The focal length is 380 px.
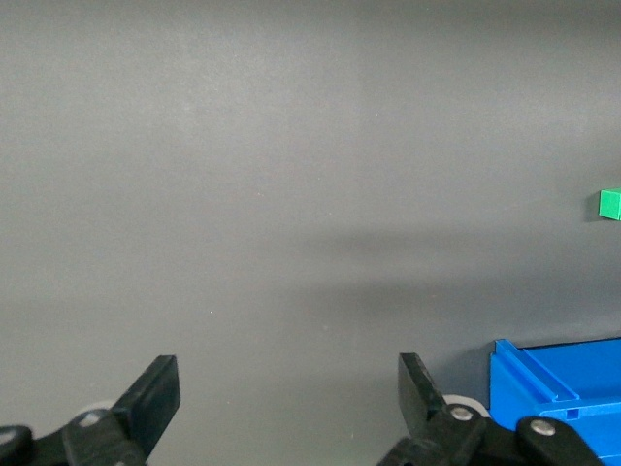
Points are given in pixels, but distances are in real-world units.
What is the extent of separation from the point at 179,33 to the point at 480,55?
14.29 inches

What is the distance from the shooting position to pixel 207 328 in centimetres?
52.6

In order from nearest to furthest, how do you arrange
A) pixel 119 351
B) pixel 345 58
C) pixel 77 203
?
pixel 345 58, pixel 77 203, pixel 119 351

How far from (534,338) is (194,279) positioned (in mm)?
492

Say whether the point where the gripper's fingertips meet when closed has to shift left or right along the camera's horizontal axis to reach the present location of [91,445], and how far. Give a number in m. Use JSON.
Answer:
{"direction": "left", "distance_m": 0.046}

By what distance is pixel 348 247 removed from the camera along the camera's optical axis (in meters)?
0.505

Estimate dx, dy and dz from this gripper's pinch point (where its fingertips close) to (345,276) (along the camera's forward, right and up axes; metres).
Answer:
(0.349, 0.055, 0.009)

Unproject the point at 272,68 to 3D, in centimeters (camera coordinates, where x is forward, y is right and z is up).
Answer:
(45.1, -5.0, 20.3)

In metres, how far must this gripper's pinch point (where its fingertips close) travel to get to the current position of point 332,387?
0.421

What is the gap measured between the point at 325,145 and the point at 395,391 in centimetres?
37.0

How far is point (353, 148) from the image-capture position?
18.72 inches

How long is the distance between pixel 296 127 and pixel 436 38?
0.651ft

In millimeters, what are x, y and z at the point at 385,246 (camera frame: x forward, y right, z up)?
(505, 97, -12)

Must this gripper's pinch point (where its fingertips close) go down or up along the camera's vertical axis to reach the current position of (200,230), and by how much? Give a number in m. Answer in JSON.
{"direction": "up", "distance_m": 0.071}

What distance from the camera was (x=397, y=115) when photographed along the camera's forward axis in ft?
1.534

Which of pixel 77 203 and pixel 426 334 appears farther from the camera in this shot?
pixel 426 334

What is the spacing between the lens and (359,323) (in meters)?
0.530

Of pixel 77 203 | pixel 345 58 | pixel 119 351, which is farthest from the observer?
pixel 119 351

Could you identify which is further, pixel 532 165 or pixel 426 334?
pixel 426 334

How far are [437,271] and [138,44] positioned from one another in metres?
0.472

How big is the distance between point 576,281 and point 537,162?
18.2cm

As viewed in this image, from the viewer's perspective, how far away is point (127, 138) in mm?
464

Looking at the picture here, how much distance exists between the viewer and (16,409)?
545 millimetres

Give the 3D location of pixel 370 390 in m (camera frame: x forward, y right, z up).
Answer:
(0.554, 0.084, -0.227)

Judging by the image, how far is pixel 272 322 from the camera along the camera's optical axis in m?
0.526

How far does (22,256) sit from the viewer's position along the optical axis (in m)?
0.494

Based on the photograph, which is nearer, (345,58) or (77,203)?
(345,58)
